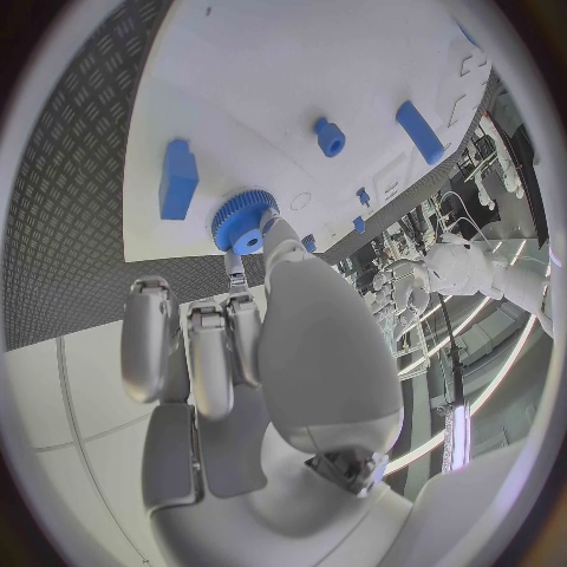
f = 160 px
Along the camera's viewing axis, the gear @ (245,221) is 11.0 centimetres out.
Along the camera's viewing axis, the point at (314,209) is 17.8 centimetres out.
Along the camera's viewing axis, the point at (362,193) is 18.0 centimetres out.
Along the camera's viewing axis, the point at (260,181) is 10.1 centimetres out.
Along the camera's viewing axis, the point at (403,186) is 21.7 centimetres out.
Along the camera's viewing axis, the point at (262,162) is 8.8 centimetres out.
